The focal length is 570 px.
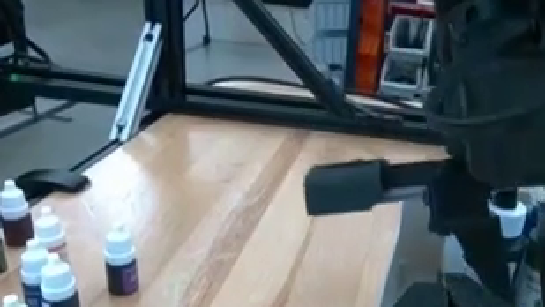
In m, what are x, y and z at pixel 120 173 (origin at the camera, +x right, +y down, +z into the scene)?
(-0.139, 0.020, 0.580)

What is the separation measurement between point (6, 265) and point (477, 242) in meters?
0.329

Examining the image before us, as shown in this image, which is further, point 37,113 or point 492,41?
point 37,113

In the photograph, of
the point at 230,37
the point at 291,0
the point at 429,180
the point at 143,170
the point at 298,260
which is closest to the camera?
the point at 429,180

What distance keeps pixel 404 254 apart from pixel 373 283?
1.62 inches

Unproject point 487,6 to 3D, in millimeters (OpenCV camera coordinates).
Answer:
(84, -58, 216)

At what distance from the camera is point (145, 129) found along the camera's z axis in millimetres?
700

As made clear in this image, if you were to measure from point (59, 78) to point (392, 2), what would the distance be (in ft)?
5.965

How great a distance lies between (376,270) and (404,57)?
194.9 centimetres

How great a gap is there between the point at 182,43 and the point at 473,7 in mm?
551

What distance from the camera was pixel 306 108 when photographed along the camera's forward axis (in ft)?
2.440

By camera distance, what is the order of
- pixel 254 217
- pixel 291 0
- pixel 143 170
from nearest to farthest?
pixel 254 217 < pixel 143 170 < pixel 291 0

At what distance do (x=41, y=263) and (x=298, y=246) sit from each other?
0.180m

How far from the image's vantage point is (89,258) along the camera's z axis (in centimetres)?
43.8

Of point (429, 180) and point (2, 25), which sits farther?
point (2, 25)

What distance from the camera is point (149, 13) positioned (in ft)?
2.331

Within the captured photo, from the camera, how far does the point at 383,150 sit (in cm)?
65.9

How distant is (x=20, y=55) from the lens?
2.673 feet

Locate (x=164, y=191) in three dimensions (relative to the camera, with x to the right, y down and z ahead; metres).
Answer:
(-0.094, 0.035, 0.545)

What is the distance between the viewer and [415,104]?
2.562ft

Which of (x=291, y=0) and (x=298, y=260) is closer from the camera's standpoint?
(x=298, y=260)

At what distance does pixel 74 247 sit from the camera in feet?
1.480

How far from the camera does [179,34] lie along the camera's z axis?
72.9cm
